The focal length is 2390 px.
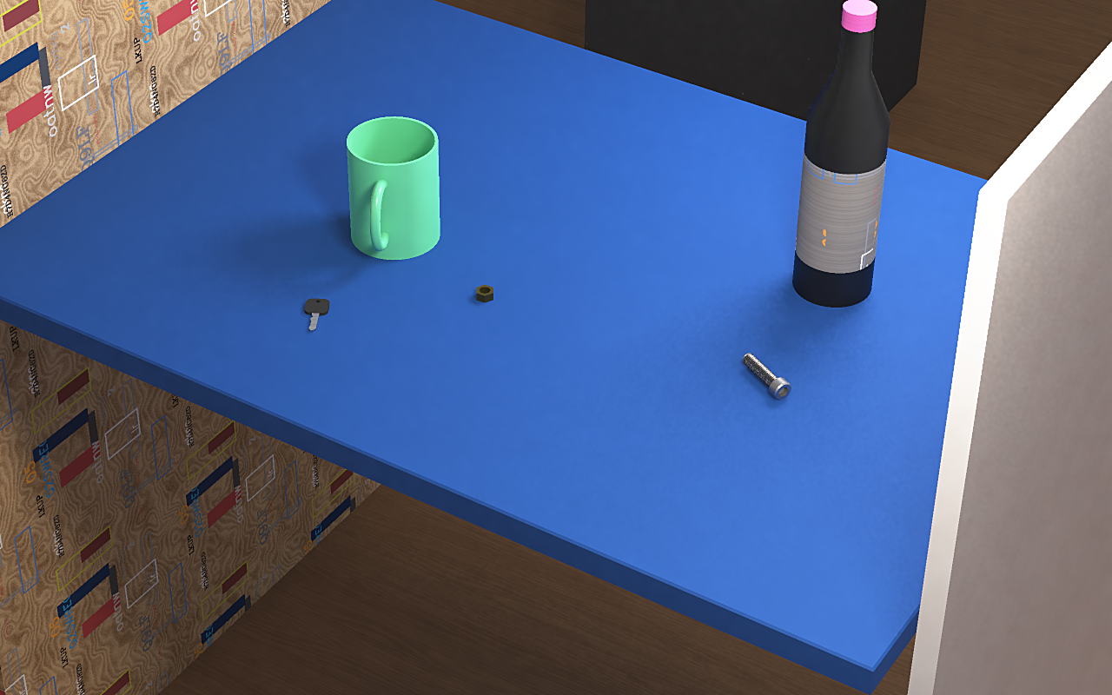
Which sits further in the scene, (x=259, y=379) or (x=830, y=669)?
(x=259, y=379)

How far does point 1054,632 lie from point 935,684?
1.180 ft

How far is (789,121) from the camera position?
252.5 centimetres

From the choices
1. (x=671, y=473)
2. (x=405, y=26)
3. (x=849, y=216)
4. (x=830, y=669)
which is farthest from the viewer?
(x=405, y=26)

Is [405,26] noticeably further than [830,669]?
Yes

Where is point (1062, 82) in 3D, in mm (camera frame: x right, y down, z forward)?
(864, -453, 4082)

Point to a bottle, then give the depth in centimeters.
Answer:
[843, 173], 216.9 centimeters

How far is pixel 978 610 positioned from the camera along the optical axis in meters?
1.88

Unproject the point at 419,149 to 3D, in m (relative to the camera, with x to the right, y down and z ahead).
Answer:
(-0.133, -0.193, 2.328)

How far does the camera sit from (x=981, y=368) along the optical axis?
164.9 centimetres

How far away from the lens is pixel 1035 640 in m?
2.10

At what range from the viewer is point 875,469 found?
2.07m

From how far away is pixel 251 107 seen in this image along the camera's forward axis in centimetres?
253.4

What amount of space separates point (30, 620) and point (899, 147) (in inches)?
72.10

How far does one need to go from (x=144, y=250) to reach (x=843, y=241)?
67.4 cm

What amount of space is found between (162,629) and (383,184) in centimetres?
84.3

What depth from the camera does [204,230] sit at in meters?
2.35

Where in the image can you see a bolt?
(768, 377)

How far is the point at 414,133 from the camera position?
2.32 metres
